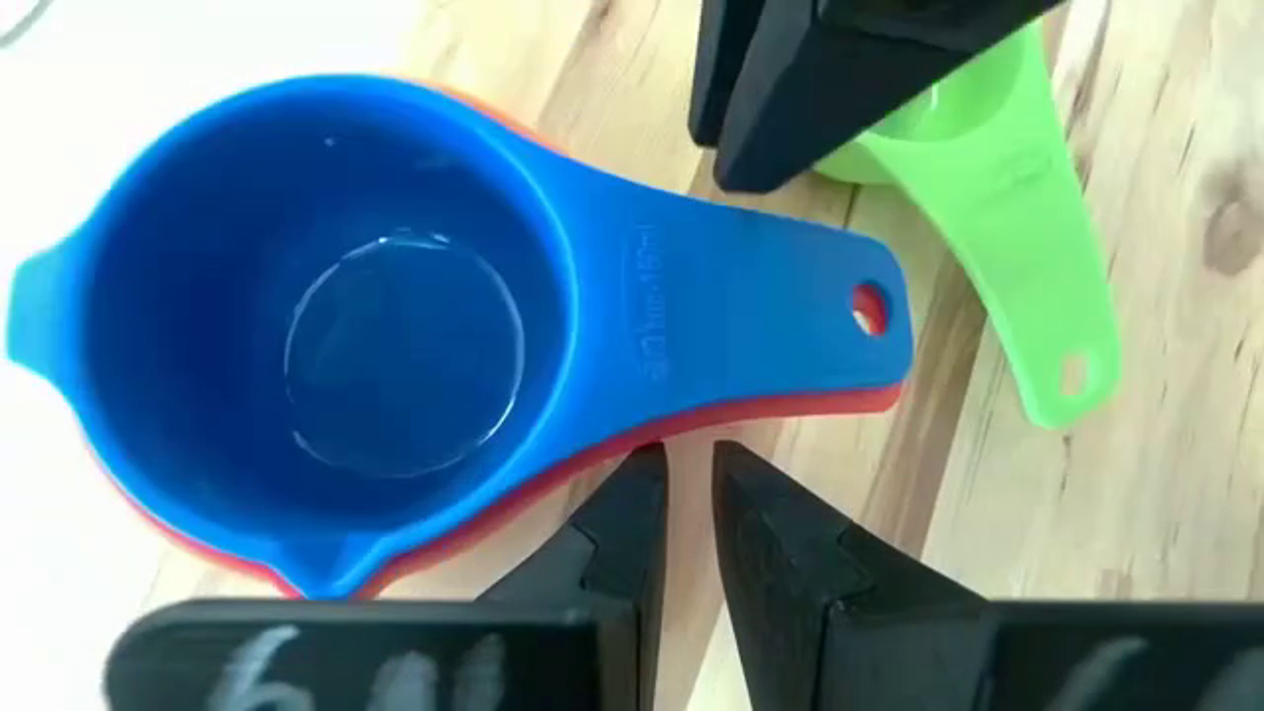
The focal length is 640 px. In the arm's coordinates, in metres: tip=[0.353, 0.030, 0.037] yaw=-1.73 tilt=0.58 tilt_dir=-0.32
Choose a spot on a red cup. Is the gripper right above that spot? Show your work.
Red cup: pixel (789, 405)
Where the gripper would land: (658, 482)
Error right in the image ~ 0.016 m
Error up in the image ~ 0.011 m
Image right, in the arm's axes = (cos(yaw), sin(yaw)) = (cos(-1.73), sin(-1.73)) = (-0.159, -0.987)
Image up, in the arm's axes = (-sin(yaw), cos(yaw)) = (0.987, -0.159)
Move = error right * image right + error up * image up = 0.016 * (-0.159, -0.987) + 0.011 * (0.987, -0.159) = (0.008, -0.018) m
Goal = tip + move = (0.353, 0.030) + (0.008, -0.018) = (0.361, 0.012) m
Length of the move = sqrt(0.008**2 + (-0.018)**2) = 0.01970 m
Lined up (within 0.02 m)? 0.01970 < 0.02, so yes
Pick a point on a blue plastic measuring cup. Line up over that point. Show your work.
Blue plastic measuring cup: pixel (395, 326)
Where the gripper would land: (658, 482)
Error right in the image ~ -0.059 m
Error up in the image ~ 0.031 m
Image right, in the arm's axes = (cos(yaw), sin(yaw)) = (cos(-1.73), sin(-1.73)) = (-0.159, -0.987)
Image up, in the arm's axes = (-sin(yaw), cos(yaw)) = (0.987, -0.159)
Move = error right * image right + error up * image up = -0.059 * (-0.159, -0.987) + 0.031 * (0.987, -0.159) = (0.040, 0.053) m
Goal = tip + move = (0.353, 0.030) + (0.040, 0.053) = (0.393, 0.083) m
Length of the move = sqrt(0.040**2 + 0.053**2) = 0.066 m
Lined up before moving (within 0.02 m)? 0.066 >= 0.02, so no
